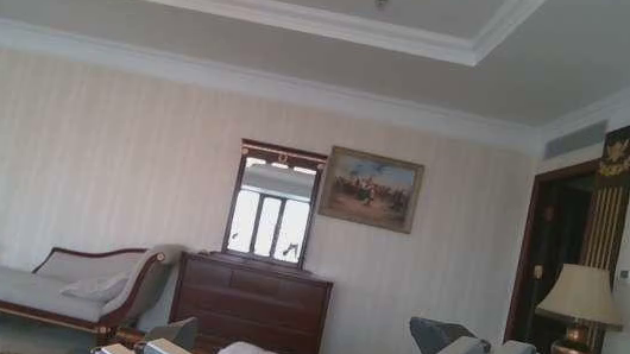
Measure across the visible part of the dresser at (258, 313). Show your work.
Real span ~ 113.4 cm
Edge pixels: (173, 297), (322, 326)
Span in the image = sqrt((322 - 173)**2 + (326 - 297)**2) = 152 px
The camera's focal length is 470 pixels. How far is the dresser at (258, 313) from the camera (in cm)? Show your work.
Distance from the camera = focal length * real span / span in the image = 470 * 113.4 / 152 = 350.6 cm
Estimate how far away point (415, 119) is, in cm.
394.0
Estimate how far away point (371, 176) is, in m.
3.926
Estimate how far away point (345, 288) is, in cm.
387.7
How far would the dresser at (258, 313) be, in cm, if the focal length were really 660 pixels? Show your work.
Distance from the camera = focal length * real span / span in the image = 660 * 113.4 / 152 = 492.4 cm
